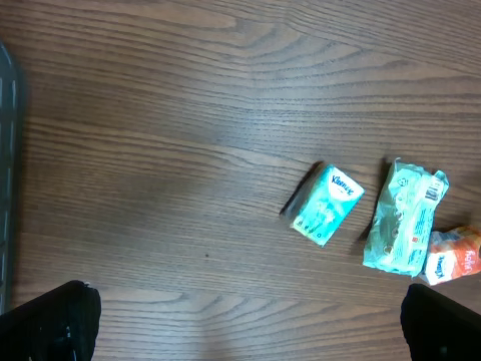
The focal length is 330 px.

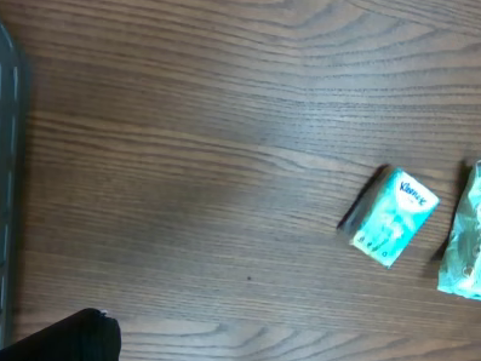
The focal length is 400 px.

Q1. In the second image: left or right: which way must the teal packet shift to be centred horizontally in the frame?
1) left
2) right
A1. 1

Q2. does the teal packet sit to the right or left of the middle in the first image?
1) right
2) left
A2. 1

